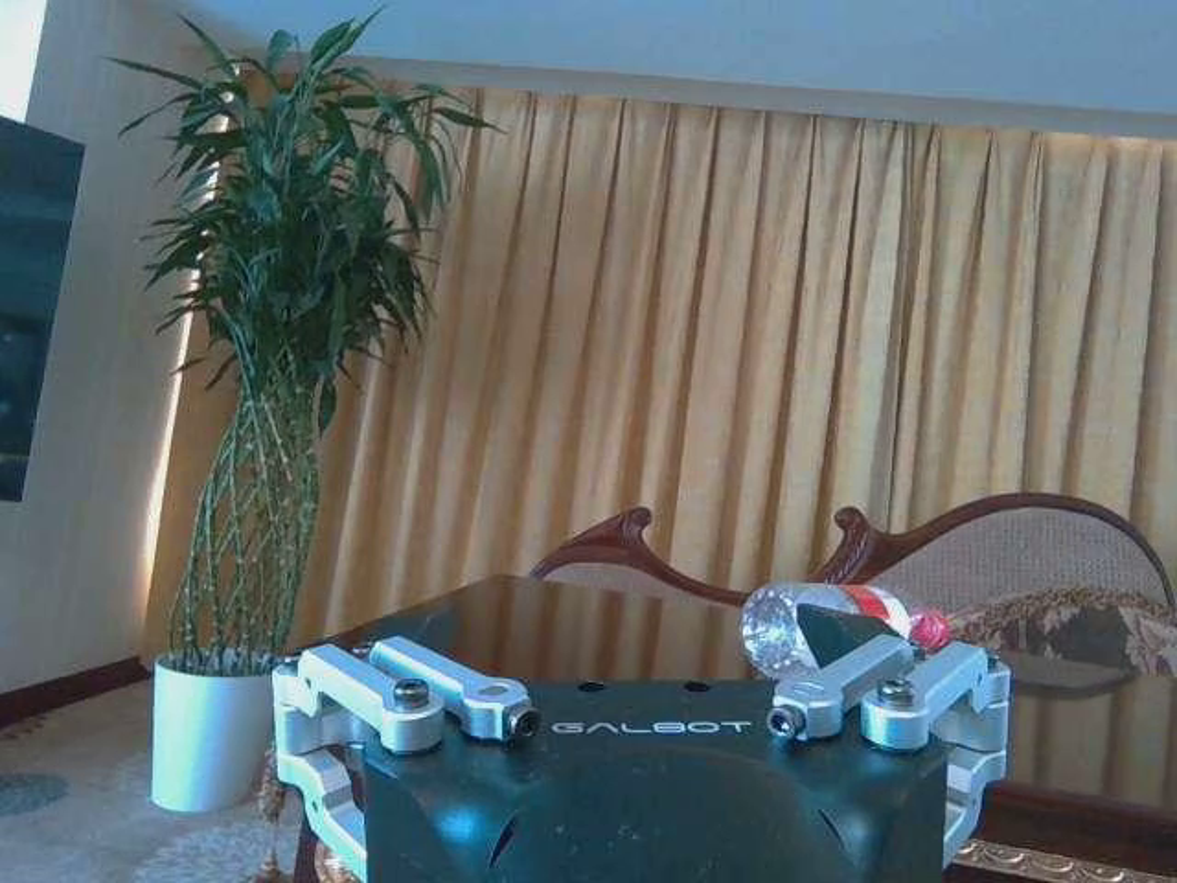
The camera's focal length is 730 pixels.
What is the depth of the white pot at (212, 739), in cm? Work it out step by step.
True span ≈ 34.1 cm
Endpoints: (209, 811), (215, 676)
Span in the image = √((215 - 209)² + (811 - 676)²) = 135 px
Depth = focal length × true span / span in the image = 730 × 34.1 / 135 = 184.4 cm
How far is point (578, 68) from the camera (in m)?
2.33
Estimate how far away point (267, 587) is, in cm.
203.2
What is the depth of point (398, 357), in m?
2.61
